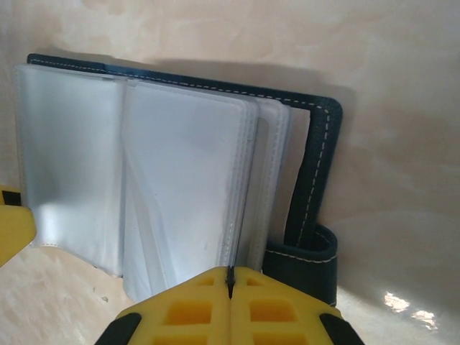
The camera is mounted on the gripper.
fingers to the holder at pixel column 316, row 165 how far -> approx. 47 mm
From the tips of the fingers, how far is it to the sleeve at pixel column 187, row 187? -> approx. 35 mm
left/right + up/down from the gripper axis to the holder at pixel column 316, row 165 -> 28 mm right; 35 mm up
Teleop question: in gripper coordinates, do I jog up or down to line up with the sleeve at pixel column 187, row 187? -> up
